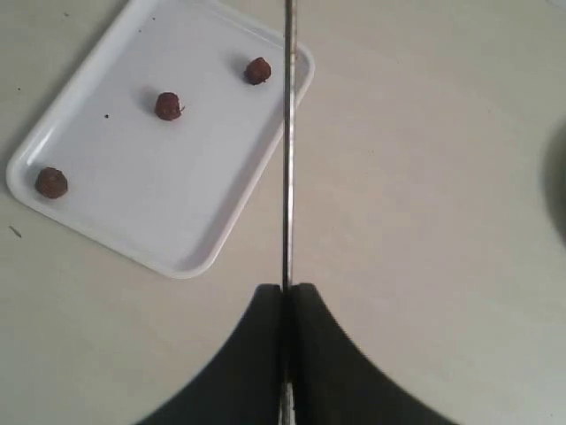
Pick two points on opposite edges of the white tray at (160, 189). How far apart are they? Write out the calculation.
Physical size: about 19.5 cm
Opposite edges: (73, 77), (260, 176)
Size in the image = sqrt((260 - 73)^2 + (176 - 77)^2) = 212 px
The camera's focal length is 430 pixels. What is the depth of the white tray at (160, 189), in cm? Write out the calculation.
Depth = focal length * physical size / size in the image = 430 * 19.5 / 212 = 39.6 cm
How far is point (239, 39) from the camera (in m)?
0.444
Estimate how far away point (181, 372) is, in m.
0.355
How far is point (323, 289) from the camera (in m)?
0.387
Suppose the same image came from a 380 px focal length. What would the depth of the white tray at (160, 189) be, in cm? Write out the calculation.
Depth = focal length * physical size / size in the image = 380 * 19.5 / 212 = 35.0 cm
